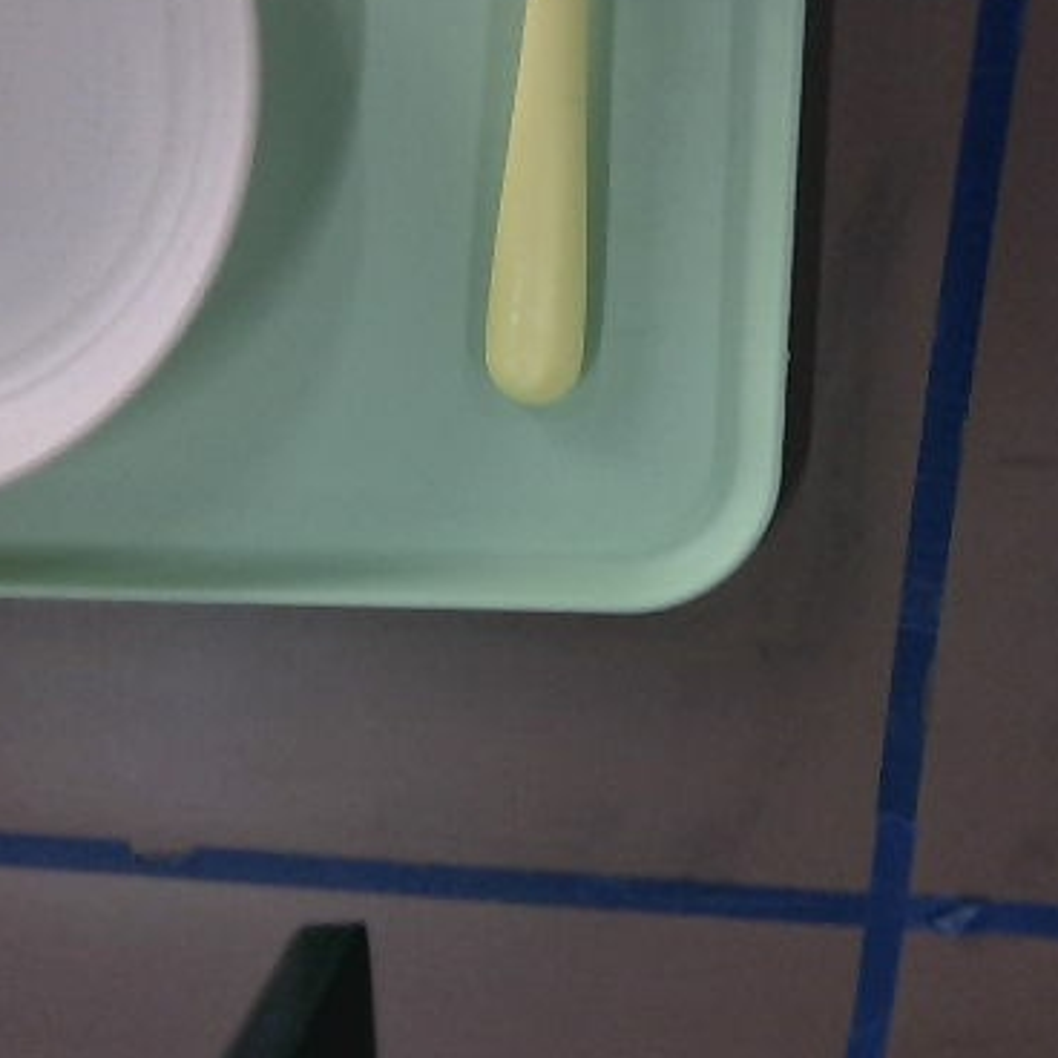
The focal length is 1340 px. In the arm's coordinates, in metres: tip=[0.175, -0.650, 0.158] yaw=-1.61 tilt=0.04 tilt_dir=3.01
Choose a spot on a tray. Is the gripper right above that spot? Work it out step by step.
Tray: pixel (323, 449)
Going straight down, the gripper lands at: (728, 615)
Offset right in the picture ≈ -0.092 m
Offset up in the picture ≈ 0.042 m
Picture right, in the arm's axes = (cos(yaw), sin(yaw)) = (cos(-1.61), sin(-1.61)) = (-0.039, -0.999)
Picture up, in the arm's axes = (-sin(yaw), cos(yaw)) = (0.999, -0.039)
Move = offset right × picture right + offset up × picture up = -0.092 × (-0.039, -0.999) + 0.042 × (0.999, -0.039) = (0.046, 0.090) m
Target = tip + move = (0.175, -0.650) + (0.046, 0.090) = (0.221, -0.560) m
Distance to move = √(0.046² + 0.090²) = 0.101 m
Lined up (within 0.02 m)? 0.101 ≥ 0.02, so no
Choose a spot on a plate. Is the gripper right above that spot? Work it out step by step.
Plate: pixel (41, 30)
Going straight down, the gripper lands at: (728, 615)
Offset right in the picture ≈ -0.144 m
Offset up in the picture ≈ 0.134 m
Picture right, in the arm's axes = (cos(yaw), sin(yaw)) = (cos(-1.61), sin(-1.61)) = (-0.039, -0.999)
Picture up, in the arm's axes = (-sin(yaw), cos(yaw)) = (0.999, -0.039)
Move = offset right × picture right + offset up × picture up = -0.144 × (-0.039, -0.999) + 0.134 × (0.999, -0.039) = (0.139, 0.139) m
Target = tip + move = (0.175, -0.650) + (0.139, 0.139) = (0.314, -0.511) m
Distance to move = √(0.139² + 0.139²) = 0.197 m
Lined up (within 0.02 m)? 0.197 ≥ 0.02, so no
